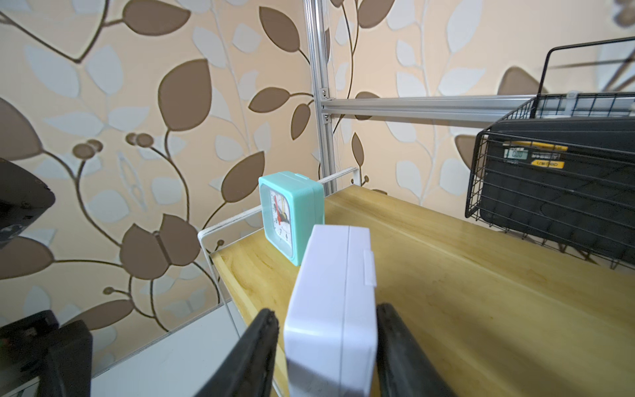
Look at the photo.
From the mint clock located at column 291, row 213, the jaws are off to the right as seen in the photo.
the depth move for the mint clock located at column 291, row 213 to reach the pale lilac-white square clock located at column 337, row 274, relative to the camera, is closer
The pale lilac-white square clock located at column 337, row 274 is the target; the vertical direction the mint clock located at column 291, row 213 needs to travel in the image is down.
